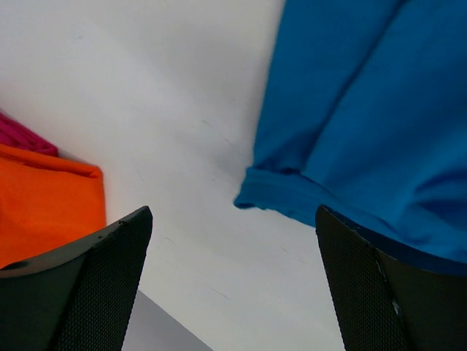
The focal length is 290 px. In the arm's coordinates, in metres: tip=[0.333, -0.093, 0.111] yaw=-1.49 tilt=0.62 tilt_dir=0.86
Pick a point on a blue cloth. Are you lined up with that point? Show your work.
Blue cloth: at (365, 110)
Where the gripper would land, going straight down: (288, 151)
Offset right in the image: about 0.050 m
Offset up in the image: about 0.037 m
Image right, in the arm's axes = (cos(yaw), sin(yaw)) = (cos(-1.49), sin(-1.49)) = (0.081, -0.997)
Image up, in the arm's axes = (-sin(yaw), cos(yaw)) = (0.997, 0.081)
Move = offset right * image right + offset up * image up = 0.050 * (0.081, -0.997) + 0.037 * (0.997, 0.081) = (0.041, -0.047) m
New position = tip + move = (0.333, -0.093) + (0.041, -0.047) = (0.374, -0.140) m
Length of the move = sqrt(0.041^2 + (-0.047)^2) = 0.062 m
Lined up (within 0.02 m)? 0.062 >= 0.02, so no
